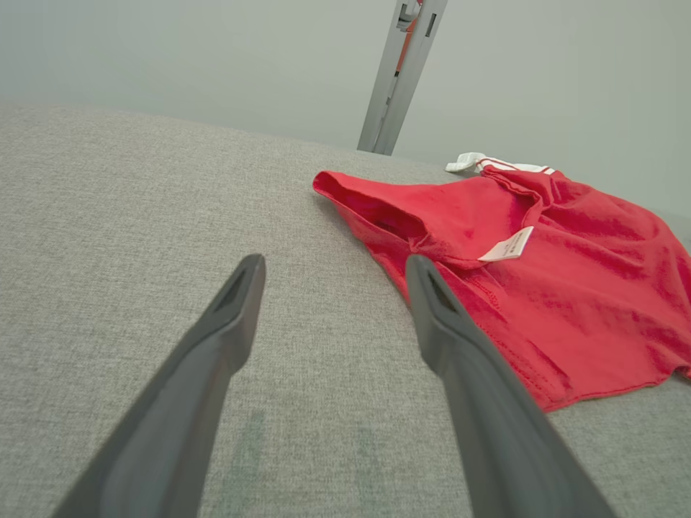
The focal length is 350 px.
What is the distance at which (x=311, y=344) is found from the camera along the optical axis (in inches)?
7.05

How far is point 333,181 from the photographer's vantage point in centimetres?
25.2

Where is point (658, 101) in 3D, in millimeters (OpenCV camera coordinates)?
(642, -322, 711)

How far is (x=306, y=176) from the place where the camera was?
0.993ft

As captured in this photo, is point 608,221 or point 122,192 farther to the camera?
point 608,221

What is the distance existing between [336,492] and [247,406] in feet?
0.161

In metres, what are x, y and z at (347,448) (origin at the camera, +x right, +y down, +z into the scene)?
(0.001, 0.080, 0.150)

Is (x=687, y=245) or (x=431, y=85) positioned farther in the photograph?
(x=431, y=85)

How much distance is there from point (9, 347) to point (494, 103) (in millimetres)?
767

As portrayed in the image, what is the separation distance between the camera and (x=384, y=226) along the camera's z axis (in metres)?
0.247

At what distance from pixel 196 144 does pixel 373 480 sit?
293 mm

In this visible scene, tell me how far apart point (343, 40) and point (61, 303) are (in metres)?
0.579

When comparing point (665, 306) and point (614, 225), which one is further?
point (614, 225)

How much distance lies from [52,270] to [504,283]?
0.891 ft

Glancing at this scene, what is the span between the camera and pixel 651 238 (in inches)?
12.35

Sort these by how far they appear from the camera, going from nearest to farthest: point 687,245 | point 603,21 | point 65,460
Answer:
point 65,460 → point 687,245 → point 603,21

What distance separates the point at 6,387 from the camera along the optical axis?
0.129 meters

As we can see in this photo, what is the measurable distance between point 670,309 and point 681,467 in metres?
0.136

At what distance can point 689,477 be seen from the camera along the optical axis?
18.1 centimetres

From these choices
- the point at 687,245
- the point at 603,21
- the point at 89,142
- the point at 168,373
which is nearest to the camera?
the point at 168,373

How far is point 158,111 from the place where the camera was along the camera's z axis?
595 mm

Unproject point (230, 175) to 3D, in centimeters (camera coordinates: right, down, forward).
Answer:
(-9.2, -6.7, 27.5)

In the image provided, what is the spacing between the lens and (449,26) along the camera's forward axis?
1.892 feet
